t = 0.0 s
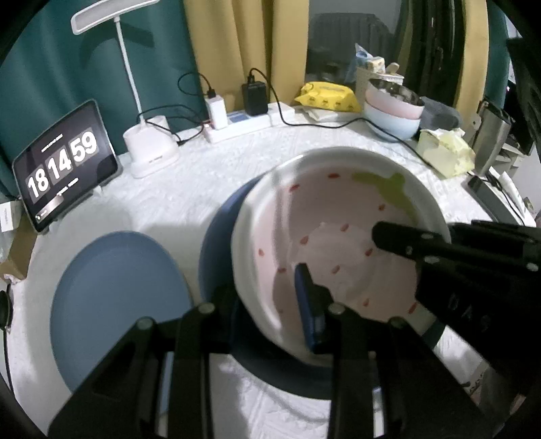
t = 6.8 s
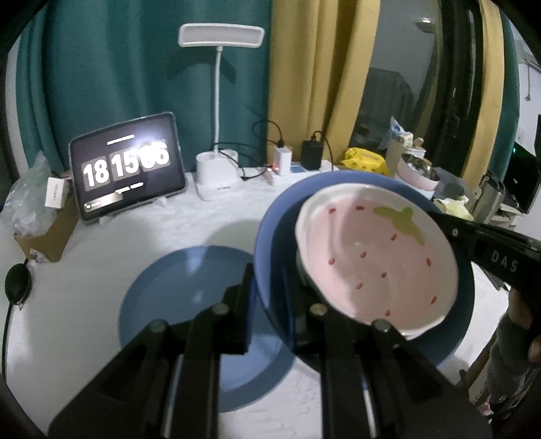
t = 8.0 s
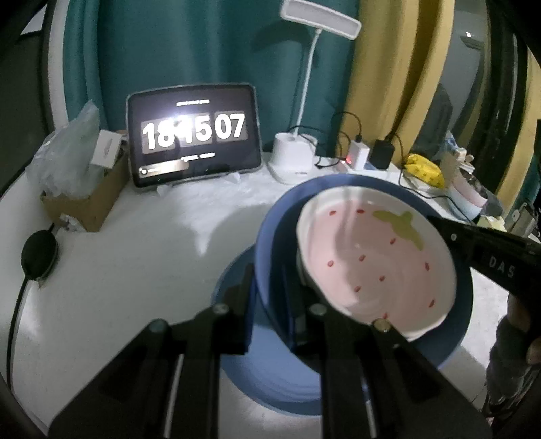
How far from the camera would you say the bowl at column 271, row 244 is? 0.126 m
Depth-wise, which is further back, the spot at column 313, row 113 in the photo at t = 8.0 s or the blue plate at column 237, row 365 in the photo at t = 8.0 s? The spot at column 313, row 113 in the photo at t = 8.0 s
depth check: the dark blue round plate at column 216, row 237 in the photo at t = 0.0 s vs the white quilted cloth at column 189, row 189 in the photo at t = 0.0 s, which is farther The white quilted cloth
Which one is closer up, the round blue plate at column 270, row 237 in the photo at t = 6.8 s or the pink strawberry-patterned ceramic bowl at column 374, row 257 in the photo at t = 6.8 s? The round blue plate
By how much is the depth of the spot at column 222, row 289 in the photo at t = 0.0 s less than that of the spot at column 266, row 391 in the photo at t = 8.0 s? 0.027 m
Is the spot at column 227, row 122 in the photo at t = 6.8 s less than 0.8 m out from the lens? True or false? True
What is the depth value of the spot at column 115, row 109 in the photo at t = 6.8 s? 0.318 m
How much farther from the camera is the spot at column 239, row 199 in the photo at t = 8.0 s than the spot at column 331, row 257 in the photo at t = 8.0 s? 0.174 m
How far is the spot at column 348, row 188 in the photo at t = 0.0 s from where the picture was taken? 0.132 m
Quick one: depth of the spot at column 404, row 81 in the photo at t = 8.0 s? 0.349 m
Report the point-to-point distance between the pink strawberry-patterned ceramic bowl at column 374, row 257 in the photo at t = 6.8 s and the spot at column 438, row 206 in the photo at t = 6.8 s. 0.375 m
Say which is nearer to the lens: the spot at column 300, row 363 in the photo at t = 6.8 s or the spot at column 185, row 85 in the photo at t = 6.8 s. The spot at column 300, row 363 in the photo at t = 6.8 s
